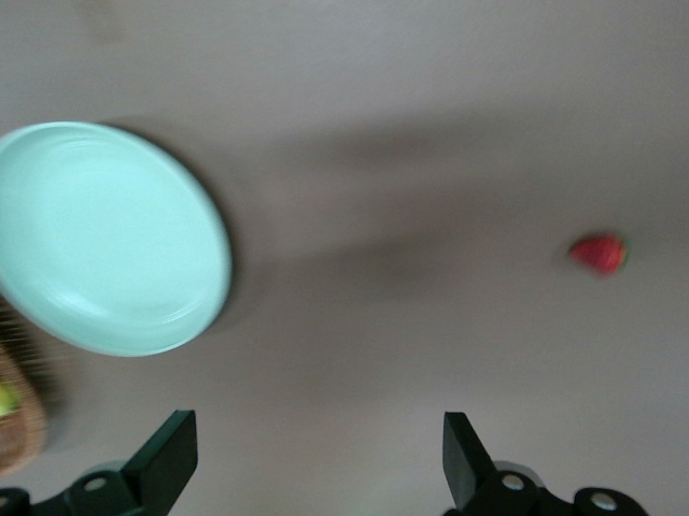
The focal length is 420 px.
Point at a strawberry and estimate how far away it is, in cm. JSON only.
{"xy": [598, 254], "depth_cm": 31.1}
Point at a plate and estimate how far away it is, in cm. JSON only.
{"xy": [108, 237], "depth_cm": 34.4}
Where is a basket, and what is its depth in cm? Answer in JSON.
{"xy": [16, 418], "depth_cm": 42.1}
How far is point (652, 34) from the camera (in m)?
0.264
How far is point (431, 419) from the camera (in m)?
0.410
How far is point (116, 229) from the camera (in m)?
0.341
